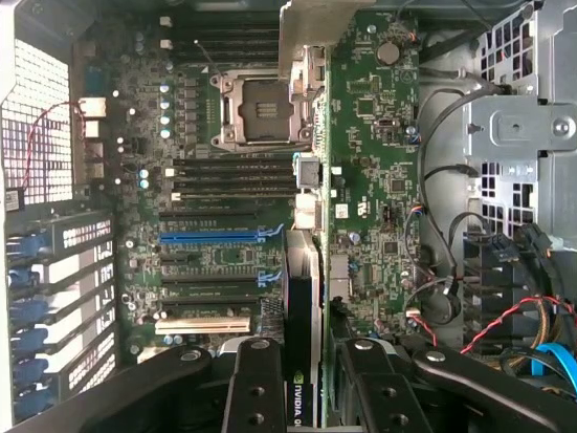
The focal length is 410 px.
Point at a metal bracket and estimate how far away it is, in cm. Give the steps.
Position in the image: (507, 129)
Endpoints: (523, 95), (523, 159)
Size in the image = 159 - 95 = 64 px
Real size ≈ 4.8 cm
Distance = focal length * real size / size in the image = 410 * 4.8 / 64 = 30.8 cm
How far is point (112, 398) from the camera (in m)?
0.081
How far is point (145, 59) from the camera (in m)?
0.376
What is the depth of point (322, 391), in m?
0.125
